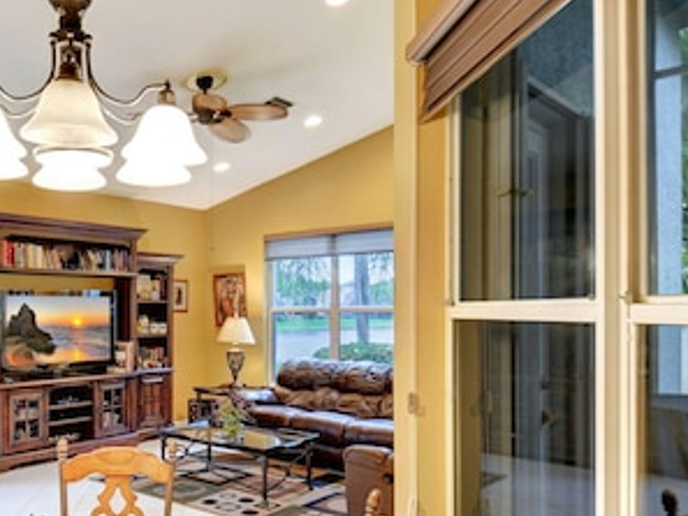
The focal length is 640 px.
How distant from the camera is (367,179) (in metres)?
7.10

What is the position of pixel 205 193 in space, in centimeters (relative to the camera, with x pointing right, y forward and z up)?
(-171, 763, 76)

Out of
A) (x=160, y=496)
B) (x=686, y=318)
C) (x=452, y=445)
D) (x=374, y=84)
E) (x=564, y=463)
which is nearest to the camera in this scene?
(x=686, y=318)

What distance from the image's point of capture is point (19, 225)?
5.46 meters

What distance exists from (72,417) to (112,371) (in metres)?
0.65

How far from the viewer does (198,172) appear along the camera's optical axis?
22.2 feet

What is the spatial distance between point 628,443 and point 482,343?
2.48 feet

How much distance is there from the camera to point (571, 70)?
5.94 ft

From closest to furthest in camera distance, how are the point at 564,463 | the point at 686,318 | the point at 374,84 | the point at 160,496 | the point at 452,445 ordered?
the point at 686,318
the point at 564,463
the point at 452,445
the point at 160,496
the point at 374,84

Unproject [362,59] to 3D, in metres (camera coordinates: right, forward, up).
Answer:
(0.07, 5.20, 1.47)

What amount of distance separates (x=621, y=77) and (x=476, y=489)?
129 centimetres

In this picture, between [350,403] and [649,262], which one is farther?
[350,403]

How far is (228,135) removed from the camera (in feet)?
14.4

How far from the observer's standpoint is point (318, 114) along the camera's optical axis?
612 centimetres

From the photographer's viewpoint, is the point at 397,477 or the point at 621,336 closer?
the point at 621,336

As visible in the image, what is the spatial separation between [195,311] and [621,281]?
6944 mm

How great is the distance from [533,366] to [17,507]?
397 cm

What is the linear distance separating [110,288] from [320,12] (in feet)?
12.5

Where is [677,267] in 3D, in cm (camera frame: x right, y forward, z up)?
(61, 139, -3)

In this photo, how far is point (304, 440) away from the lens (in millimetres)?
5104

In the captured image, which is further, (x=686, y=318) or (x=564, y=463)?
(x=564, y=463)

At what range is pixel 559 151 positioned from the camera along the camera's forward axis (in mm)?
1851

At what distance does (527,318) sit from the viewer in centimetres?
183
